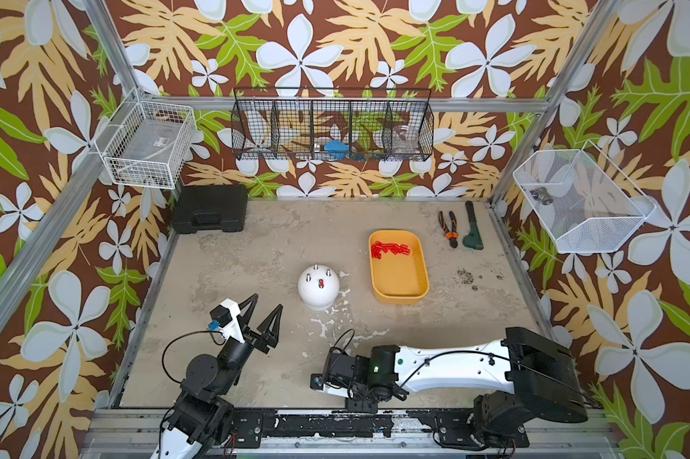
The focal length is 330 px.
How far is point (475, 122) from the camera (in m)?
1.013
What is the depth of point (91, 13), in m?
0.758
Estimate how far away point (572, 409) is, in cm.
42.4
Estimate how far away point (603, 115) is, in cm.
78.1
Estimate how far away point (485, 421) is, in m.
0.627
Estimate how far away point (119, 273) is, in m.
0.884
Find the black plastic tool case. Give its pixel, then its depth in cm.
(223, 208), 120.4 cm
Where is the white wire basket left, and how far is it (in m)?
(150, 144), 0.870 m
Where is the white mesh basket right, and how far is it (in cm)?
(586, 209), 82.7 cm
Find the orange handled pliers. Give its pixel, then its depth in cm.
(452, 236), 110.9 cm
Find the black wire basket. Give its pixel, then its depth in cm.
(300, 124), 99.6 cm
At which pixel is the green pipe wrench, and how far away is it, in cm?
(473, 239), 109.9 cm
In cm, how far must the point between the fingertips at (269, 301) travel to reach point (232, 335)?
11.1
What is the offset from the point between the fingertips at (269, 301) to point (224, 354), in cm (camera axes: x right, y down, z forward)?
-7.8, 9.2, -7.4
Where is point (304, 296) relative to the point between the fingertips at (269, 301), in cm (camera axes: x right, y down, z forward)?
7.0, 2.4, 17.2
